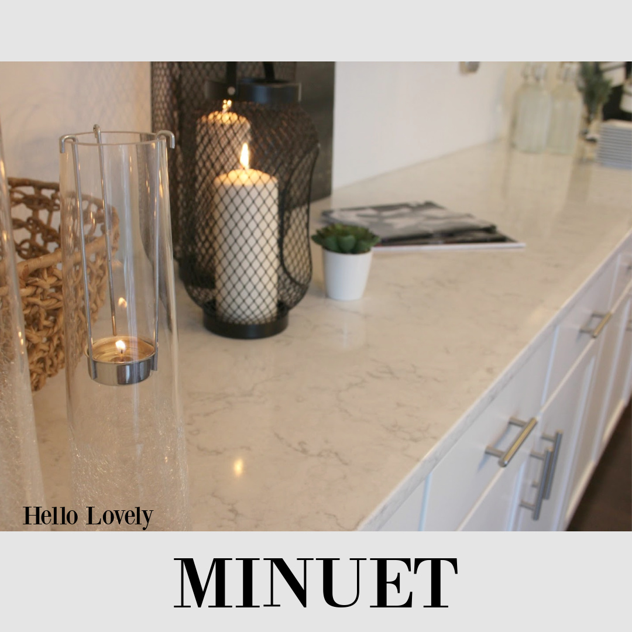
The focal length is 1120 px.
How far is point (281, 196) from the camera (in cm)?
122.3
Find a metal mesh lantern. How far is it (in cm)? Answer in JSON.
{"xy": [246, 205], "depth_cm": 118.7}
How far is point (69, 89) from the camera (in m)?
1.268
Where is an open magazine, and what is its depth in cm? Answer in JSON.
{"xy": [422, 226], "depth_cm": 163.9}
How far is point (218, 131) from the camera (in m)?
1.179
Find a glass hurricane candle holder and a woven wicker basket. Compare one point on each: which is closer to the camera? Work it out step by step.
Glass hurricane candle holder: at (123, 330), depth ≈ 85.1 cm
Woven wicker basket: at (48, 270), depth ≈ 97.2 cm
Depths: 85.1 < 97.2
Closer to the camera: glass hurricane candle holder
